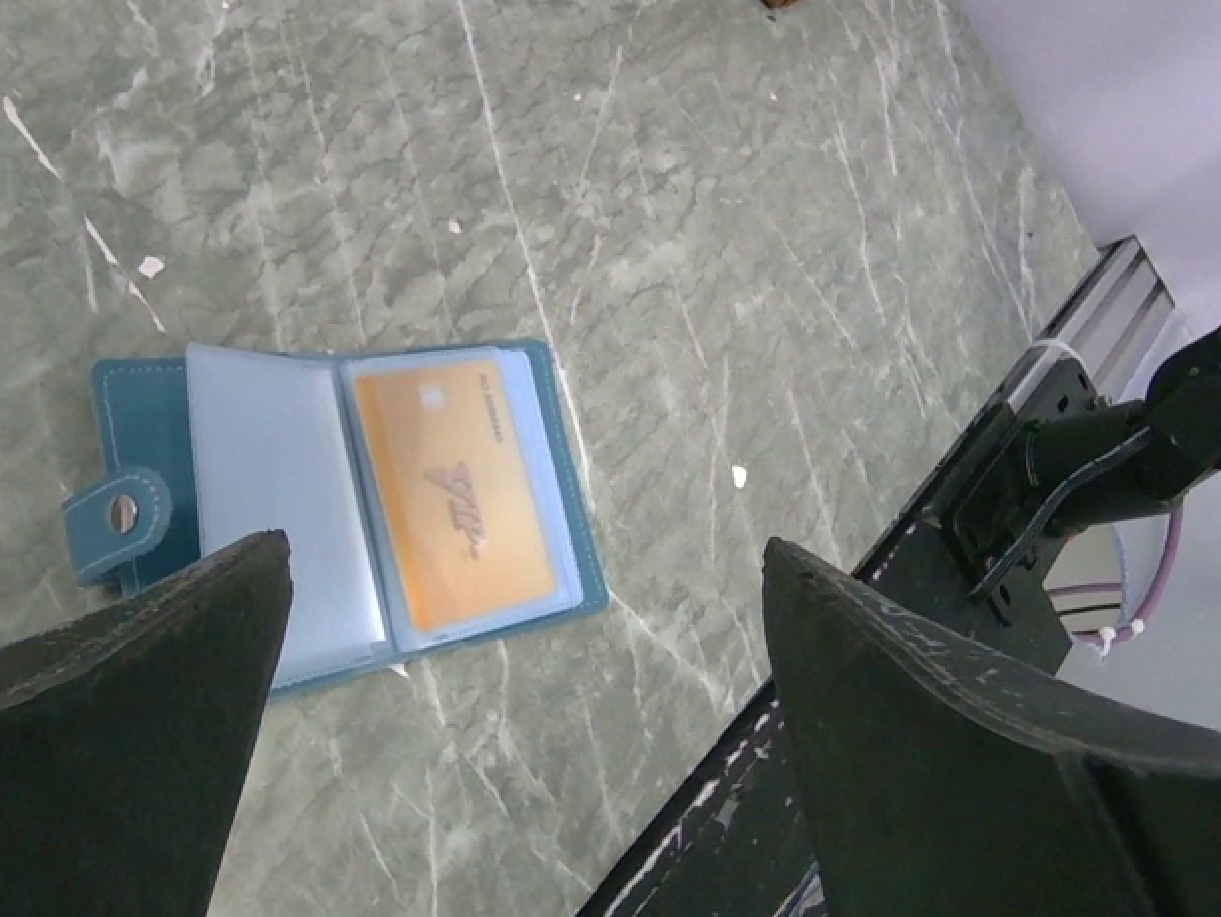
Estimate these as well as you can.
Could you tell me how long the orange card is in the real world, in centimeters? roughly 9 centimetres
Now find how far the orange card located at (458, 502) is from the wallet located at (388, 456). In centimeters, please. roughly 3 centimetres
